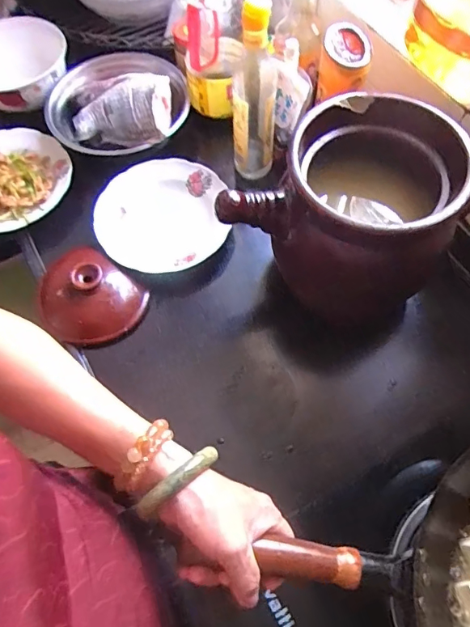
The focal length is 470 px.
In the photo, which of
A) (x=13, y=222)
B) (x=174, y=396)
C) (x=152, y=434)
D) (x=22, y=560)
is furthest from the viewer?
(x=13, y=222)

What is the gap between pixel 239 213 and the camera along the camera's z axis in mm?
525

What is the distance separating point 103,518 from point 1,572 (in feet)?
0.533

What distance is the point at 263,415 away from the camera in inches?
23.29

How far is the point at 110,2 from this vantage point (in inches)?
31.72

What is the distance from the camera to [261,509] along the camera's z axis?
1.285ft

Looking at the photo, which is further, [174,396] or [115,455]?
[174,396]

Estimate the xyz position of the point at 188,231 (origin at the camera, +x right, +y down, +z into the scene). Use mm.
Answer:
(-68, -117, 671)

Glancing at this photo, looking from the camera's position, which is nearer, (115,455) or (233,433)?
(115,455)

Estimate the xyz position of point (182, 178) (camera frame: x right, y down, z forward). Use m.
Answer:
(-0.082, -0.210, 0.723)

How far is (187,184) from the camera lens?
0.719m

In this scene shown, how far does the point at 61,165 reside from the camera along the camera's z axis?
75.3cm

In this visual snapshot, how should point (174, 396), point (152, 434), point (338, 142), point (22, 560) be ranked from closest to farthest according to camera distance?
1. point (22, 560)
2. point (152, 434)
3. point (338, 142)
4. point (174, 396)

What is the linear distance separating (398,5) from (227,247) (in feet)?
1.363

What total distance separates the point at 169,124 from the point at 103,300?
0.299 m

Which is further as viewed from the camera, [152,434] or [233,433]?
[233,433]

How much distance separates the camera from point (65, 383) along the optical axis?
0.399 metres

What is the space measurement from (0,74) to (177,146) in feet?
1.453

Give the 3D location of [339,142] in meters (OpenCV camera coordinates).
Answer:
(0.124, -0.203, 0.555)

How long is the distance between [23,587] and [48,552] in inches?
1.15

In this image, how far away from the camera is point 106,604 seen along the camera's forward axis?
0.303 m

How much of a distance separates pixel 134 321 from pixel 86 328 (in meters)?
0.063

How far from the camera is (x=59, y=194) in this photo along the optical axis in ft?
2.366
